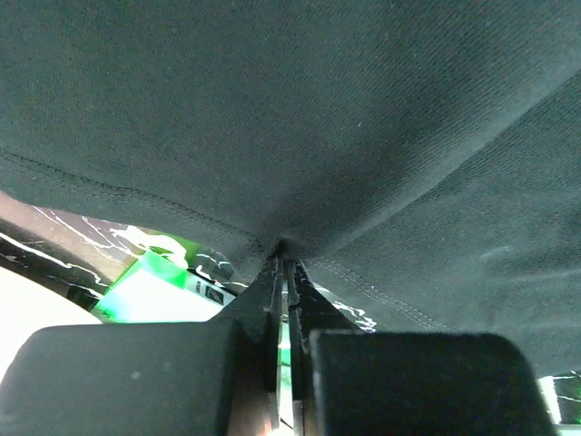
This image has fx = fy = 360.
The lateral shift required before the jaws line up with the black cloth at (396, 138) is 3 cm to the right.
